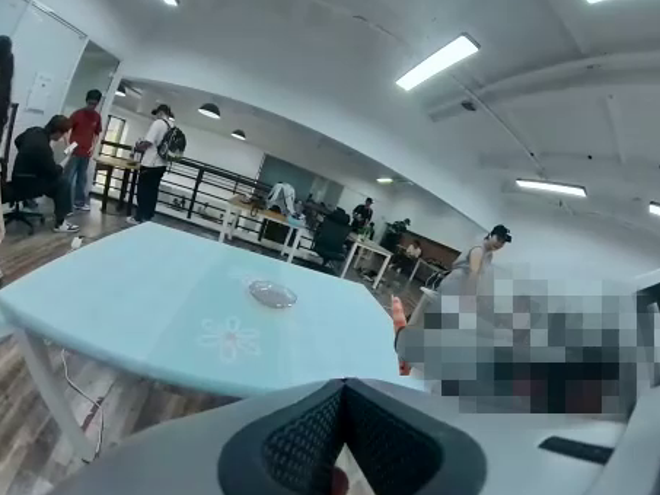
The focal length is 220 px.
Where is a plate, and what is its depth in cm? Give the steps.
Pixel: (274, 291)
Opposite edges: (248, 286), (294, 303)
Size in the image = sqrt((294 - 248)^2 + (303 - 286)^2) = 49 px
True size ≈ 16.0 cm
Distance = focal length * true size / size in the image = 220 * 16.0 / 49 = 71.8 cm
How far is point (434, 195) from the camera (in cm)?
387.1
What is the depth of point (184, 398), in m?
0.884
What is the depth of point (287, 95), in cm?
264.1
